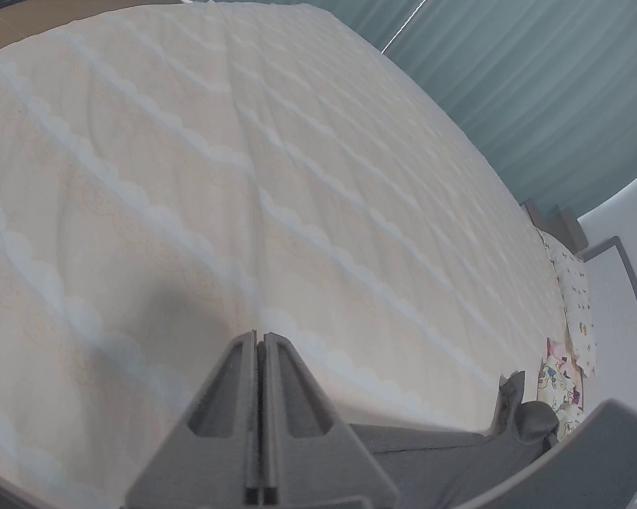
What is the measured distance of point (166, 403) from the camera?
0.356ft

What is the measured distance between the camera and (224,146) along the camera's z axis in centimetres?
18.8

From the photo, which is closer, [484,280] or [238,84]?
[238,84]

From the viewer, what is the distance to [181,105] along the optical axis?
0.582ft

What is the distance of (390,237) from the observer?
274mm

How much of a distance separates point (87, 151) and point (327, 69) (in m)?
0.433

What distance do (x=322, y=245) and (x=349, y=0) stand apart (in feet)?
4.601

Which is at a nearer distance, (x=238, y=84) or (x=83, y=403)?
(x=83, y=403)

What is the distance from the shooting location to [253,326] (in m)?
0.152

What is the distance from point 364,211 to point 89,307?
245mm

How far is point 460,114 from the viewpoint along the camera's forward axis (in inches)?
46.60

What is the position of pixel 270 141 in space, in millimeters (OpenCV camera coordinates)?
(-44, -108, 225)

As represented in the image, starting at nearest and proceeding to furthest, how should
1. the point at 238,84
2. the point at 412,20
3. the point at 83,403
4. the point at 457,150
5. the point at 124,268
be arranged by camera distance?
1. the point at 83,403
2. the point at 124,268
3. the point at 238,84
4. the point at 457,150
5. the point at 412,20

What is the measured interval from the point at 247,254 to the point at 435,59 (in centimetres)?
142.1

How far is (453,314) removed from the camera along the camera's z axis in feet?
0.994

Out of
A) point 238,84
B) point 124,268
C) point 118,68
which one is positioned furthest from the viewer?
point 238,84

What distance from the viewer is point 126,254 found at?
119 mm

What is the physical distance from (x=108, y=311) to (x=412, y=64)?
1489 mm

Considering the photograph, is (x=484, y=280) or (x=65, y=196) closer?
(x=65, y=196)

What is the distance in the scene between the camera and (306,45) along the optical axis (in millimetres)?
407

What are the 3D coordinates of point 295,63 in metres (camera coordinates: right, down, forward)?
(-0.023, -0.302, 0.334)

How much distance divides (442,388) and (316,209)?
0.724 ft

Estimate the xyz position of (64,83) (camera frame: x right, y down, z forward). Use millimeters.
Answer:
(-202, -134, 106)
